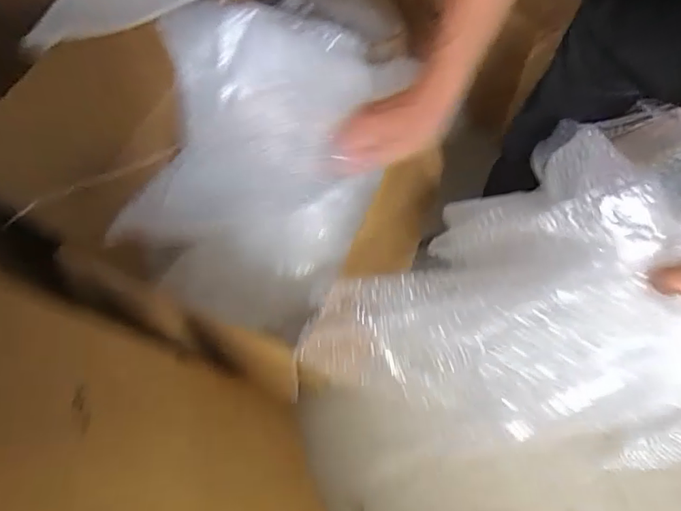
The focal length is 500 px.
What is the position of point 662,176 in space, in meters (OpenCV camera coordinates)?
(0.298, -0.073, 0.464)

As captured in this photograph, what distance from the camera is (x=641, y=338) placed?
423 millimetres

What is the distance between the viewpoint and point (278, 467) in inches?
33.23

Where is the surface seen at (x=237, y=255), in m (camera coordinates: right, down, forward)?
(-0.204, 0.000, 0.994)

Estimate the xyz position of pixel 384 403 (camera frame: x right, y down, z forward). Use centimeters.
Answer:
(9.8, 32.9, 114.0)

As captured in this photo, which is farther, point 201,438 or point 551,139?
point 201,438

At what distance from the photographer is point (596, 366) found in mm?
447

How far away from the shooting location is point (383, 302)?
23.37 inches

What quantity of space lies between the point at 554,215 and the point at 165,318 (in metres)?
0.685

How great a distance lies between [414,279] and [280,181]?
1.664 ft

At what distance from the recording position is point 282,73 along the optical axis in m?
0.942

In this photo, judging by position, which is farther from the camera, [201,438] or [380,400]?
[380,400]

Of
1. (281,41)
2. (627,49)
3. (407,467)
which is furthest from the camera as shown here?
(407,467)

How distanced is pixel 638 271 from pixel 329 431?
0.773 meters

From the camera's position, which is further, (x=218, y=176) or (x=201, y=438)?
(x=218, y=176)

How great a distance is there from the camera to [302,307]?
994 millimetres

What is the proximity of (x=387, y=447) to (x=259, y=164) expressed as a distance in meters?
0.668

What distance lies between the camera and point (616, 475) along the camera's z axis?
1.131m

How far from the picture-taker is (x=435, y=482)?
109.0 cm

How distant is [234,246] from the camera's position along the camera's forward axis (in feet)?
3.265

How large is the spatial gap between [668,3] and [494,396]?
44.2 centimetres

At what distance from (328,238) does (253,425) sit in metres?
0.382

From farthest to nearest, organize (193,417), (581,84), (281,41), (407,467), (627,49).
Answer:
(407,467)
(281,41)
(193,417)
(581,84)
(627,49)
